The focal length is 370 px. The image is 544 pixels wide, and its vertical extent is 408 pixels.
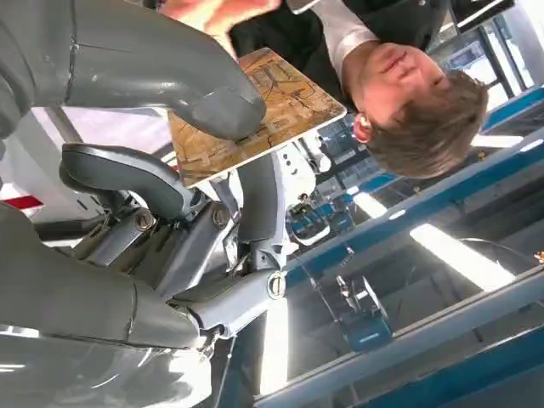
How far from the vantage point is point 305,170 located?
2099mm

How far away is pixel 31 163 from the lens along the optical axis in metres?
1.204

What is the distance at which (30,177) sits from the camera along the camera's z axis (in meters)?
1.221

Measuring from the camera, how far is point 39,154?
1238mm

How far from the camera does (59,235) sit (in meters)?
1.278

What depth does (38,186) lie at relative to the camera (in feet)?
4.048

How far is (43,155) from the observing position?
1253mm

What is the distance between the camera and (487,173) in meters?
4.148

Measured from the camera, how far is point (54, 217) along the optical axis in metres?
1.285
